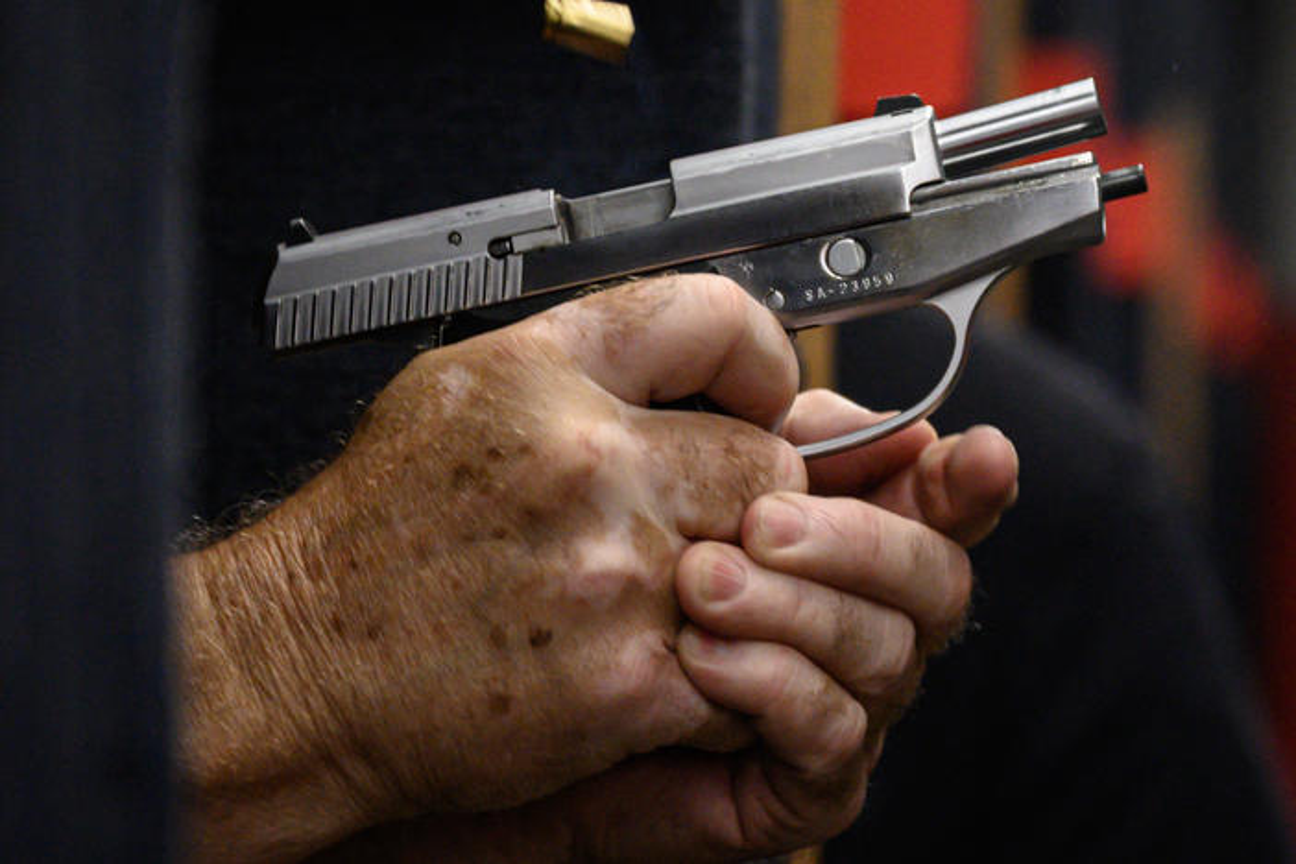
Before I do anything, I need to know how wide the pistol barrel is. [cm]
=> 1.2 cm
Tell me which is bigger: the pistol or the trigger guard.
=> The pistol
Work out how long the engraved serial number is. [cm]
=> 2.0 cm
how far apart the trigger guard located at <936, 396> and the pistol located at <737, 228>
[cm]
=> 5.5 cm
